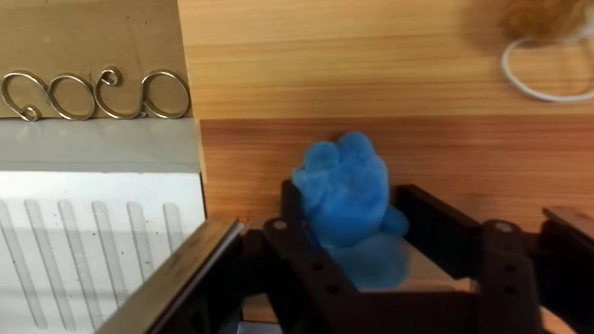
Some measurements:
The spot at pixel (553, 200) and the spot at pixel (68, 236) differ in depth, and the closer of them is the spot at pixel (553, 200).
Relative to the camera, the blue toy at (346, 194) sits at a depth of 6 inches.
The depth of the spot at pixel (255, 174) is 7 inches.
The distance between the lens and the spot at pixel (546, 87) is 6 inches.
